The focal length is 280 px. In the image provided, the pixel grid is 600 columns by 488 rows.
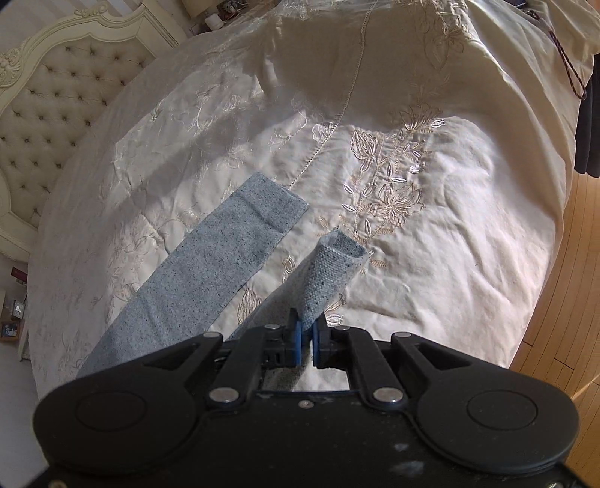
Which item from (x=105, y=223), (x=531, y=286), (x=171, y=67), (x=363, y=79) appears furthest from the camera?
(x=171, y=67)

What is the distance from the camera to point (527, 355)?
0.583 metres

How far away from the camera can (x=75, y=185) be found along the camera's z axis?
966 millimetres

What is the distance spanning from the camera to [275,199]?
1.223 ft

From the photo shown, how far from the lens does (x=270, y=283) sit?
1.046ft

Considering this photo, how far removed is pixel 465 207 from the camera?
258mm

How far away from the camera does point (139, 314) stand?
0.393m

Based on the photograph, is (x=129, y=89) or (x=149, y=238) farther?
(x=129, y=89)

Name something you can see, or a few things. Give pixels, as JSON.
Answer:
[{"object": "tufted cream headboard", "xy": [56, 112]}]

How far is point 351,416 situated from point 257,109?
1.804 ft

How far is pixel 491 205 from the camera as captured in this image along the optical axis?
0.845 feet

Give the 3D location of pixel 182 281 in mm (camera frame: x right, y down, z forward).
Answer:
(-186, 51, 381)

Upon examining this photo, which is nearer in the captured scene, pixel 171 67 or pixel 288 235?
pixel 288 235

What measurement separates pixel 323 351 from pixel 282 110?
1.536 ft

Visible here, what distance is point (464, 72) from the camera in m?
0.259

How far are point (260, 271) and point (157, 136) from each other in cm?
64.3

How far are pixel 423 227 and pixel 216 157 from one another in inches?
15.18

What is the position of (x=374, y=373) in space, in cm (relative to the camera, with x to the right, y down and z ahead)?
(1.7, 3.3, 6.6)
